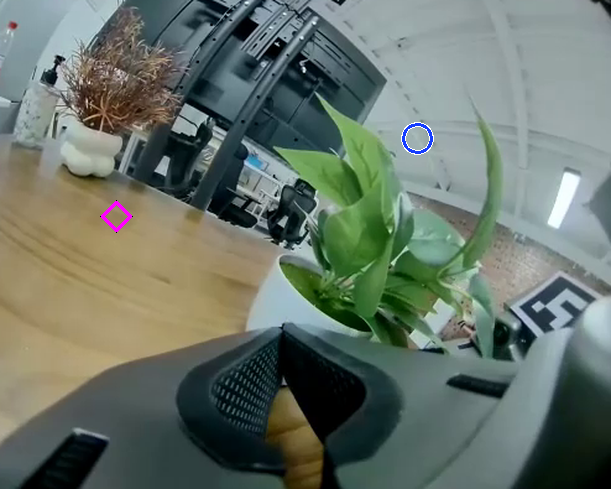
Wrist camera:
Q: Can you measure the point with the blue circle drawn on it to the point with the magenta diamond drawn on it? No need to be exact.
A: 143 inches
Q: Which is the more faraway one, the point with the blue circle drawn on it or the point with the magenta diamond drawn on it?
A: The point with the blue circle drawn on it
